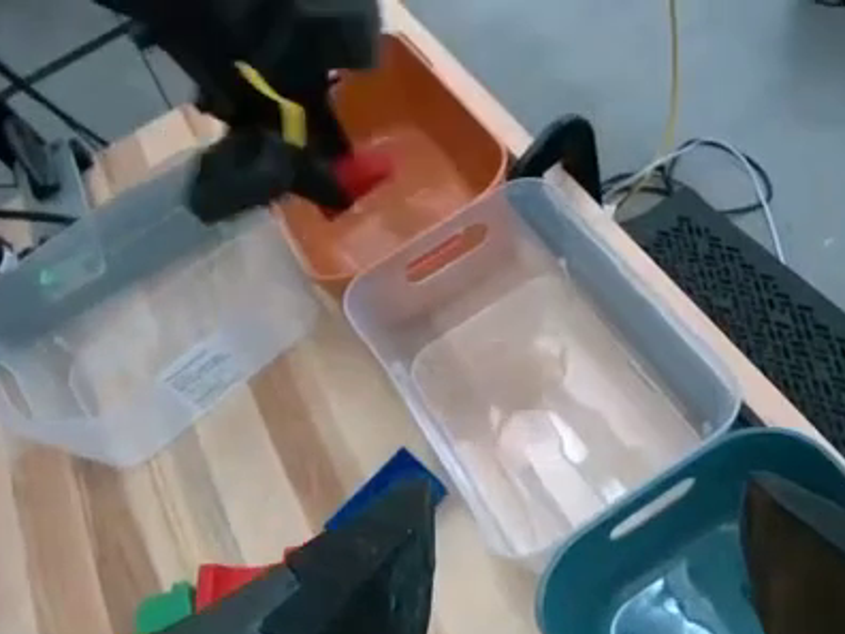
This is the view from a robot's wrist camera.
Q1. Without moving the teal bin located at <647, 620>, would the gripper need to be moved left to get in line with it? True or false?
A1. False.

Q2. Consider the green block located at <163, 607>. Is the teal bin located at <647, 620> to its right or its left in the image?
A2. right

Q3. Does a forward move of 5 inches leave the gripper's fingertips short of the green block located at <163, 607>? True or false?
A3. True.

